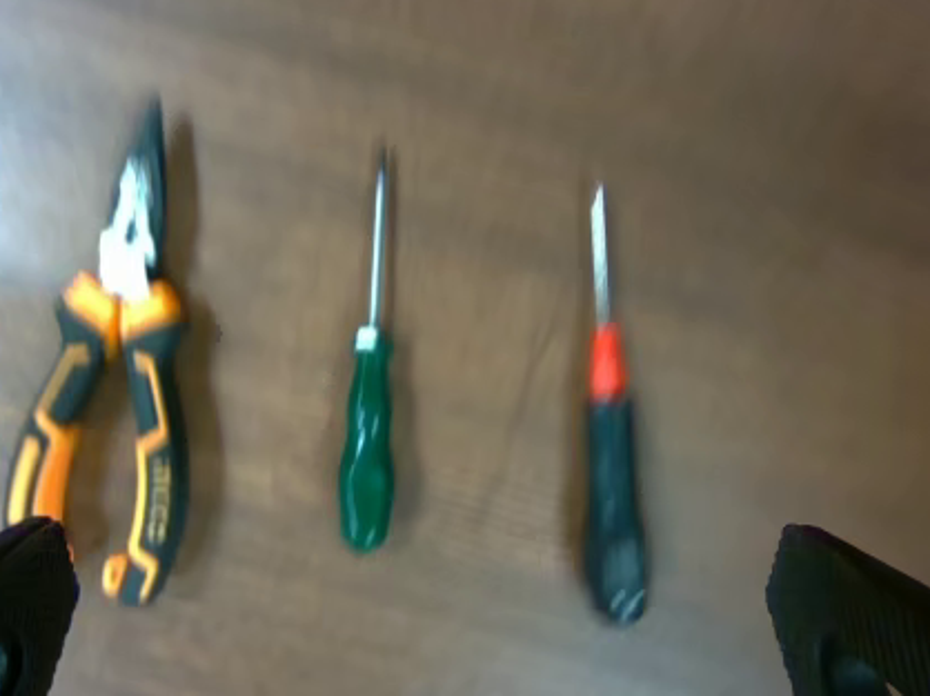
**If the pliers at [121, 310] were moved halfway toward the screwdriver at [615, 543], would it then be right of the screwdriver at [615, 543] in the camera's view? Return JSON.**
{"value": "no"}

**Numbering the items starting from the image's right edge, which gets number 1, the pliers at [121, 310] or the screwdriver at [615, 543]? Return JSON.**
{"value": "the screwdriver"}

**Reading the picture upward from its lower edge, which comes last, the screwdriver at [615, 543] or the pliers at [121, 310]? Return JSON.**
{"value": "the pliers"}

